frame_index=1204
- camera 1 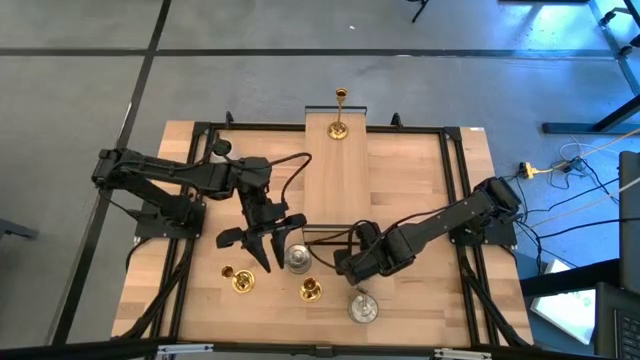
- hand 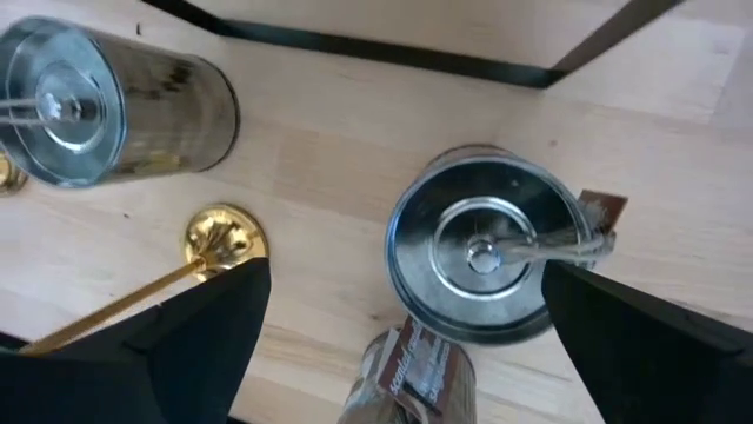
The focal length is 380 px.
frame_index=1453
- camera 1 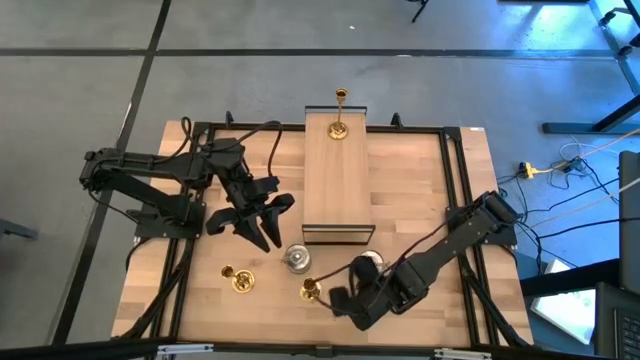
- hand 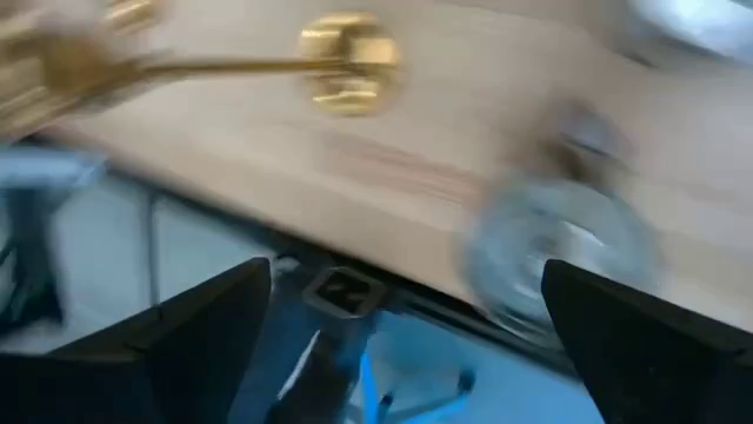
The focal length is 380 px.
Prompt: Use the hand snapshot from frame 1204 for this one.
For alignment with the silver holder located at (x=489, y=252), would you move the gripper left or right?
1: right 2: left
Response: 1

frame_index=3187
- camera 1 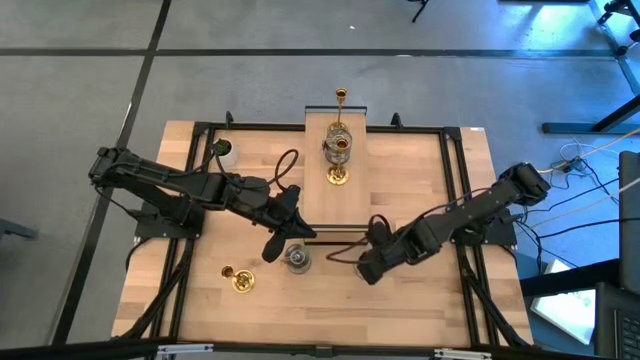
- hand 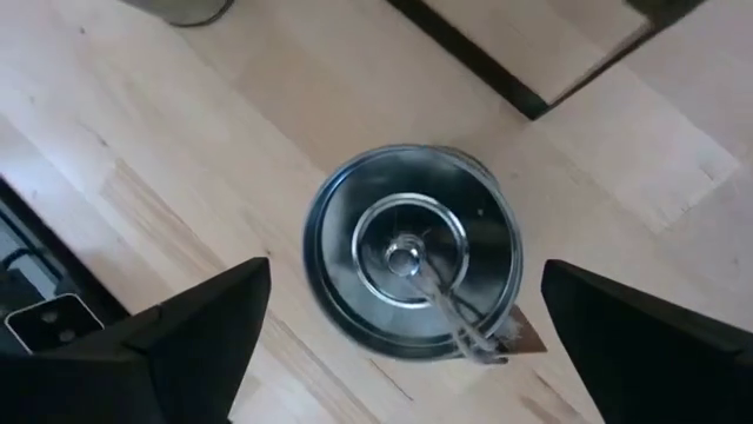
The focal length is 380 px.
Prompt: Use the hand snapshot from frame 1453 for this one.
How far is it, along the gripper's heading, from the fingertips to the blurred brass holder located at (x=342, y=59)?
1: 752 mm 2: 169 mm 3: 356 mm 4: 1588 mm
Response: 2

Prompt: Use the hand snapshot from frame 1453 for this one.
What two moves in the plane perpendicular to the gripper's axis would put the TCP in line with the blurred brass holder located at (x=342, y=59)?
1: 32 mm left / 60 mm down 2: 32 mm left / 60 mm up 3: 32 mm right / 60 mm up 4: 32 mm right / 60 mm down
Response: 2

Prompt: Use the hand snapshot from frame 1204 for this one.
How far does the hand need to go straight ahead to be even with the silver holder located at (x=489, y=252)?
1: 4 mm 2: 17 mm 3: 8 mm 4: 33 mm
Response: 4

